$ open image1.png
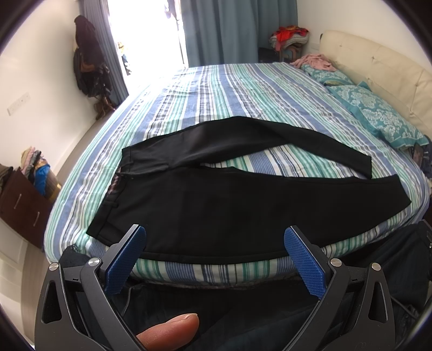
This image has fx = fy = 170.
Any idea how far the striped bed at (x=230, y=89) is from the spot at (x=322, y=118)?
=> 535 mm
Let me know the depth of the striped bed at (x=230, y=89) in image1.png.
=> 863 mm
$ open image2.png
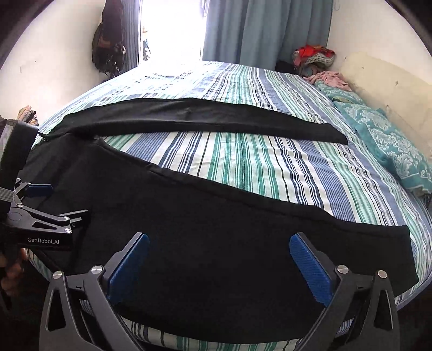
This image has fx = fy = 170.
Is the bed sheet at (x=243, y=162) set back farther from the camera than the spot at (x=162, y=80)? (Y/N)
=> N
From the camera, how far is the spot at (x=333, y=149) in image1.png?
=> 440 mm
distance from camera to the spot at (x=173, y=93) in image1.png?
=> 896 mm
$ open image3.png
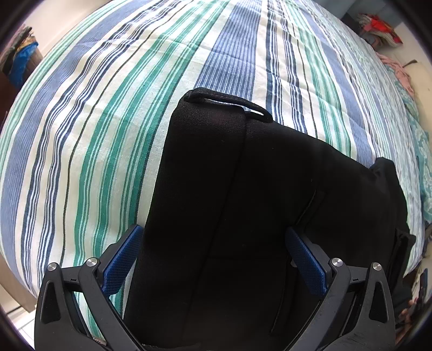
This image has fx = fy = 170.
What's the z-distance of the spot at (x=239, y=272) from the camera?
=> 92 mm
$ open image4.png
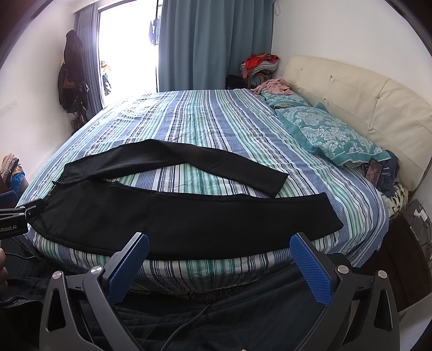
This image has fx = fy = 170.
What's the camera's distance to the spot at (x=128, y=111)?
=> 1029 mm
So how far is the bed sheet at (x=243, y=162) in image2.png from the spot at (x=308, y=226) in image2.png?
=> 134 mm
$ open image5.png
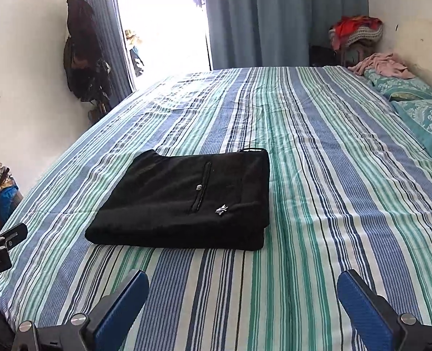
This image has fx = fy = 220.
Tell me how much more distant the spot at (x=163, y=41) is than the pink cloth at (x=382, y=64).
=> 1761 mm
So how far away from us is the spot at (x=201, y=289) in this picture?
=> 262 mm
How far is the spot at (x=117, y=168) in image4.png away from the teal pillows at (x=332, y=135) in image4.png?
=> 837 mm
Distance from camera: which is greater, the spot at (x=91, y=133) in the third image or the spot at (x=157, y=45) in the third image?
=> the spot at (x=157, y=45) in the third image
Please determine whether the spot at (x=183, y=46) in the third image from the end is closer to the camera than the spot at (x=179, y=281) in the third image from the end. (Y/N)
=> N
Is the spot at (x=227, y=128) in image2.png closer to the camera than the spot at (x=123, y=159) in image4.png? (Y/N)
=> Y
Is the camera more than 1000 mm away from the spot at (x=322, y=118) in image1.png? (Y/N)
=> N
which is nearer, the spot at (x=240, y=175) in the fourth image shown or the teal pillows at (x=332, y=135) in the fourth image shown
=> the spot at (x=240, y=175) in the fourth image shown
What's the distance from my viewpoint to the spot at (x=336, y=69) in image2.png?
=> 1242 mm
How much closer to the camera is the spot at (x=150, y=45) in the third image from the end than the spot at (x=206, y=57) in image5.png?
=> 2470 mm
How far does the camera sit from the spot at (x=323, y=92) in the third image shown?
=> 169 mm
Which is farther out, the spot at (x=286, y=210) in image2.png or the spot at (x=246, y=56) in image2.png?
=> the spot at (x=246, y=56) in image2.png
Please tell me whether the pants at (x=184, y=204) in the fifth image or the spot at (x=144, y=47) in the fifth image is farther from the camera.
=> the spot at (x=144, y=47) in the fifth image
